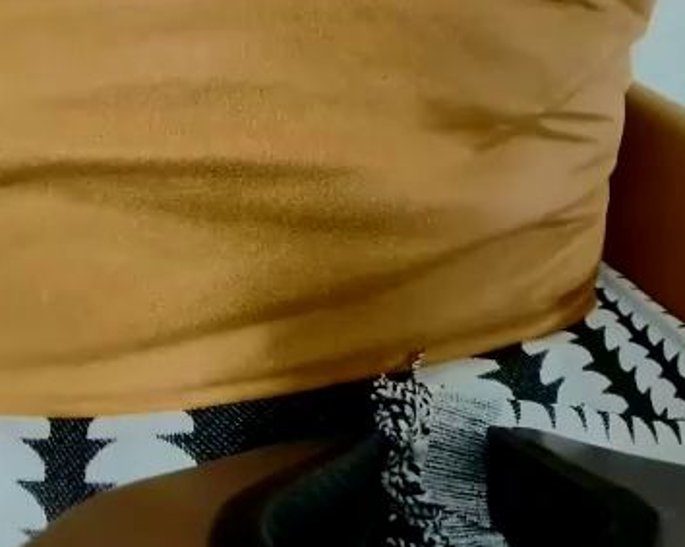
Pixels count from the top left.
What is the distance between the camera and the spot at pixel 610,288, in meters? Its depth is about 0.190 meters.
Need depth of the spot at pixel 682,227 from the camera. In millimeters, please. Depth: 141 millimeters.
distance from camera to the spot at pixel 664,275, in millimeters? Estimated at 159 millimeters.
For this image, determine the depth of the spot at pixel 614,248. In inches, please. 8.3 inches from the camera.
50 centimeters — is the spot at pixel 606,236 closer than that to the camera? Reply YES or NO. YES
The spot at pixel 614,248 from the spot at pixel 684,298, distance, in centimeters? About 8.7 centimeters.
